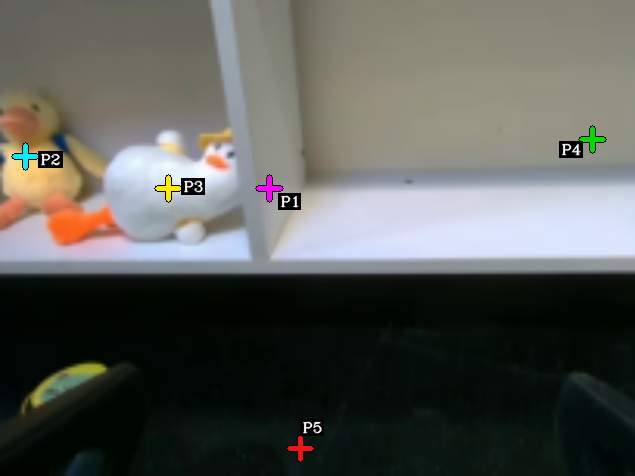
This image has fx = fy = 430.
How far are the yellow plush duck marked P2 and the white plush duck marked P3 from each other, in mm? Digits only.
199
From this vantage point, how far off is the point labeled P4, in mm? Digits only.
449
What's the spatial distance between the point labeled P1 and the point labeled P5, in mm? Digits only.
191
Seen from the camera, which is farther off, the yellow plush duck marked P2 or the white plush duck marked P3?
yellow plush duck
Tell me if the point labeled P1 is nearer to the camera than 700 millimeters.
Yes
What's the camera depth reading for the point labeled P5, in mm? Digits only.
267
